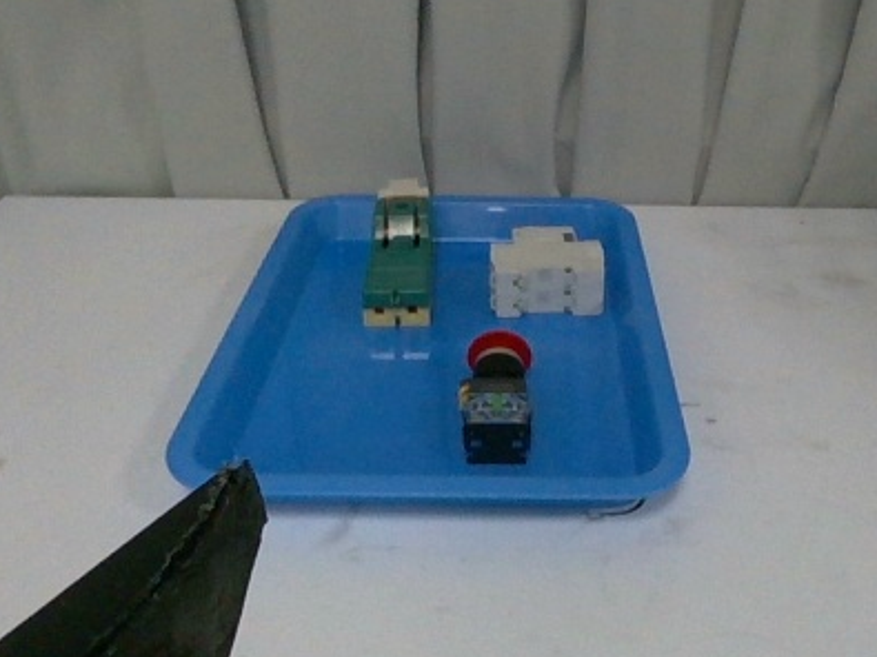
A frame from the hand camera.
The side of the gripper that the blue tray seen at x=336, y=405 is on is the left.
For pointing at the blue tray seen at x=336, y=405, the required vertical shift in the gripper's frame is down.
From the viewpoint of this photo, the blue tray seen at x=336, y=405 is 53 centimetres away.
